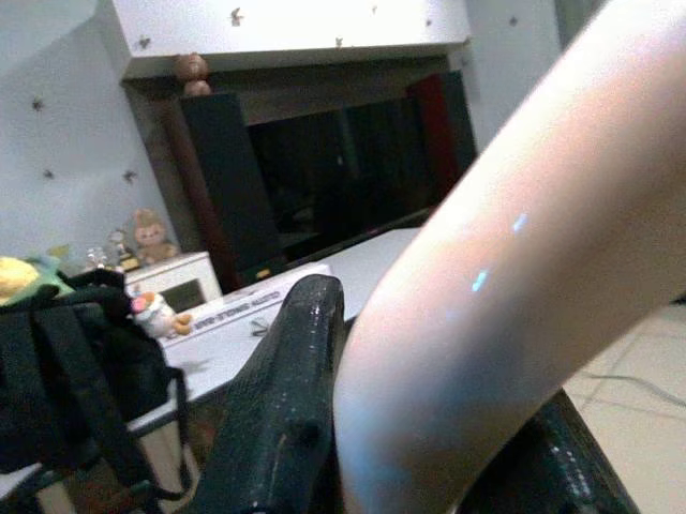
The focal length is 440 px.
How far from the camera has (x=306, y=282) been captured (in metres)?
0.11

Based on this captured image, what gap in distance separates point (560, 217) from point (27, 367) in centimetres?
74.7

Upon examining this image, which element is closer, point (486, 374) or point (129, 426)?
point (486, 374)

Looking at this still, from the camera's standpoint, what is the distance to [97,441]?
2.120 feet

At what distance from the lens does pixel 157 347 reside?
2.729 feet

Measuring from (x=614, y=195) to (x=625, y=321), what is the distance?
0.075 feet

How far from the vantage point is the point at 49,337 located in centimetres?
62.6

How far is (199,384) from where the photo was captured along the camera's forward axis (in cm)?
88.6

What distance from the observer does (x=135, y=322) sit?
79.6 centimetres

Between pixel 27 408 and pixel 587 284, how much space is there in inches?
29.82

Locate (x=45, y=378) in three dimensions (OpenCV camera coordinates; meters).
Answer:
(-0.430, 0.180, 0.626)

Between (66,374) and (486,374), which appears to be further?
(66,374)

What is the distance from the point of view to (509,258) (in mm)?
61

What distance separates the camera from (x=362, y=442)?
6.1 centimetres

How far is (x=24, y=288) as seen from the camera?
0.67m

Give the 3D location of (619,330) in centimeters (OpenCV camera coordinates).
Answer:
(4.4, 1.2, 6.9)

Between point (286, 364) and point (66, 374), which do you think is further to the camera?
point (66, 374)

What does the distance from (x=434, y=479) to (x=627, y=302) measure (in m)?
0.04

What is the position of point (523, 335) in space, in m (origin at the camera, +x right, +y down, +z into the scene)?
(0.026, 0.012, 0.063)

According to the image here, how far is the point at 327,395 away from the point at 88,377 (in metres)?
0.72
